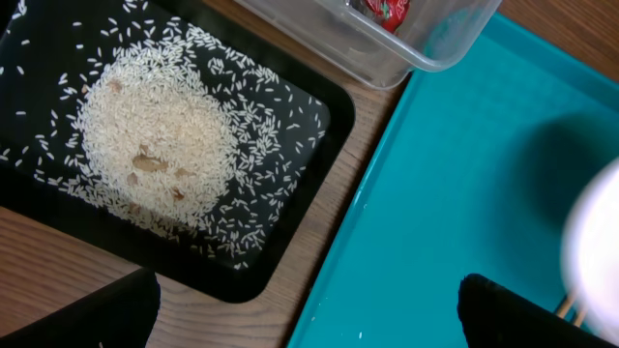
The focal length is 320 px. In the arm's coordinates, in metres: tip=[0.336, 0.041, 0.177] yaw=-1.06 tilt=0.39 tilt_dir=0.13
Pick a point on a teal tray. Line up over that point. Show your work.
Teal tray: at (499, 141)
Where the gripper would land: (278, 193)
Error right in the image ~ 0.208 m
Error up in the image ~ 0.048 m
Image right, in the arm's axes = (cos(yaw), sin(yaw)) = (cos(-1.06), sin(-1.06)) = (0.489, -0.872)
Image up, in the arm's axes = (-sin(yaw), cos(yaw)) = (0.872, 0.489)
Move = error right * image right + error up * image up = 0.208 * (0.489, -0.872) + 0.048 * (0.872, 0.489) = (0.144, -0.158) m
New position = tip + move = (0.336, 0.041) + (0.144, -0.158) = (0.480, -0.117) m
Distance to move = sqrt(0.144**2 + (-0.158)**2) = 0.214 m
Lined up to begin with (within 0.02 m)? 0.214 >= 0.02, so no
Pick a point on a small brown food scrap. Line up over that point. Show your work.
Small brown food scrap: at (147, 163)
Where the gripper would land: (278, 193)
Error right in the image ~ -0.105 m
Error up in the image ~ 0.026 m
Image right, in the arm's axes = (cos(yaw), sin(yaw)) = (cos(-1.06), sin(-1.06)) = (0.489, -0.872)
Image up, in the arm's axes = (-sin(yaw), cos(yaw)) = (0.872, 0.489)
Move = error right * image right + error up * image up = -0.105 * (0.489, -0.872) + 0.026 * (0.872, 0.489) = (-0.029, 0.104) m
New position = tip + move = (0.336, 0.041) + (-0.029, 0.104) = (0.307, 0.145) m
Distance to move = sqrt((-0.029)**2 + 0.104**2) = 0.108 m
Lined up to begin with (within 0.02 m)? 0.108 >= 0.02, so no
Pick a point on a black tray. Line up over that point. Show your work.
Black tray: at (29, 197)
Where the gripper would land: (278, 193)
Error right in the image ~ -0.188 m
Error up in the image ~ 0.000 m
Image right, in the arm's axes = (cos(yaw), sin(yaw)) = (cos(-1.06), sin(-1.06)) = (0.489, -0.872)
Image up, in the arm's axes = (-sin(yaw), cos(yaw)) = (0.872, 0.489)
Move = error right * image right + error up * image up = -0.188 * (0.489, -0.872) + 0.000 * (0.872, 0.489) = (-0.092, 0.164) m
New position = tip + move = (0.336, 0.041) + (-0.092, 0.164) = (0.244, 0.205) m
Distance to move = sqrt((-0.092)**2 + 0.164**2) = 0.188 m
Lined up to begin with (within 0.02 m)? 0.188 >= 0.02, so no
